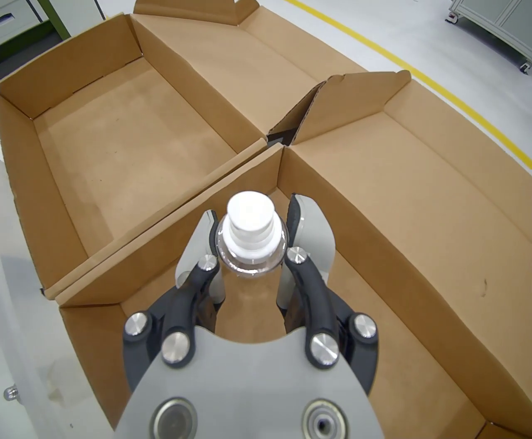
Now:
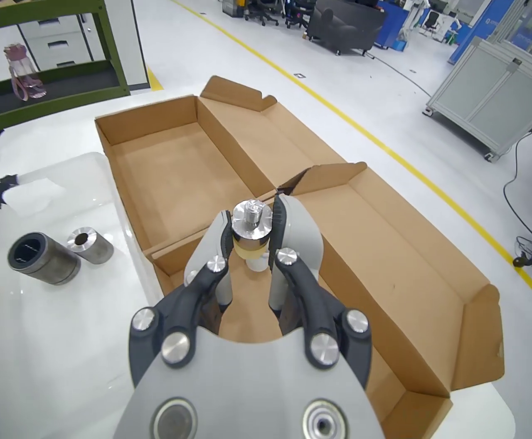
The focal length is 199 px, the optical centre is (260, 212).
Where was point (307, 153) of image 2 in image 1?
[313, 74]
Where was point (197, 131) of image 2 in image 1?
[144, 70]
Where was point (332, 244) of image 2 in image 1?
[381, 225]
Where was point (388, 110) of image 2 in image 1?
[405, 20]
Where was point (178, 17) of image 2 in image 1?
out of view
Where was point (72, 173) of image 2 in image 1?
out of view
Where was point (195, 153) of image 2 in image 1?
[143, 104]
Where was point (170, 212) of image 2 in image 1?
[114, 201]
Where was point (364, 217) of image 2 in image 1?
[418, 161]
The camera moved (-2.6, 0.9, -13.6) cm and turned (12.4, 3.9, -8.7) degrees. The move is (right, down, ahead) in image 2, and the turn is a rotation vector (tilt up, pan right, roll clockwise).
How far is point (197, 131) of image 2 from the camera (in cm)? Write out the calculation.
Same point in image 1: (144, 70)
Lens distortion: too large to triangulate
Estimated depth ≈ 47.8 cm
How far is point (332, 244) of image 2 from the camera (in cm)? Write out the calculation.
Same point in image 1: (381, 225)
Lens distortion: small
Without the rotation = (381, 225) rotated by (-12.4, -3.9, 8.7) degrees = (362, 286)
Shift in y = 286 - 244 = 42 px
Pixels from centre = 286 - 212 = 74 px
Depth = (focal length * move down - pixels from centre * move ahead) / shift = (199 * 0.9 - 74 * (-13.6)) / 42 = (179.1 - (-1006.4)) / 42 = 1185.5 / 42 = 28.2 cm
